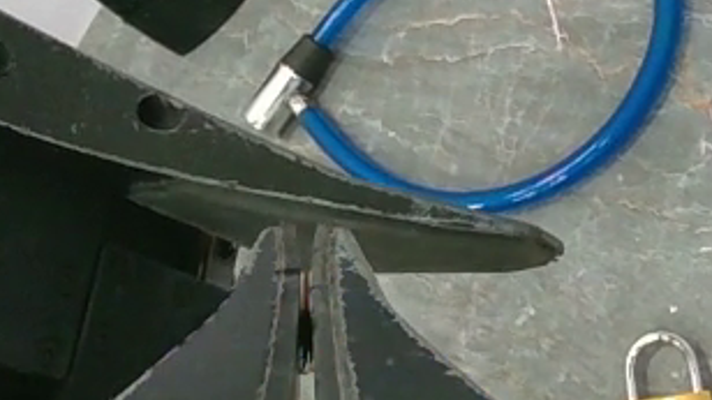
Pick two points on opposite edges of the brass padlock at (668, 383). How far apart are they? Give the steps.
True span ≈ 3.2 cm
Edges: (627, 383), (706, 383)
Apparent span = 706 - 627 = 79 px
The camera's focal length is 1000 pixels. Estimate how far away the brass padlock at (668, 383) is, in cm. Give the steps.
Distance = focal length × true span / apparent span = 1000 × 3.2 / 79 = 40.5 cm
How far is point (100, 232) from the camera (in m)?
0.203
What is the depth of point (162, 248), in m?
0.216
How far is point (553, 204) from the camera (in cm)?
45.1
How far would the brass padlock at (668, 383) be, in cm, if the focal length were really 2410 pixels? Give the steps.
Distance = focal length × true span / apparent span = 2410 × 3.2 / 79 = 97.6 cm
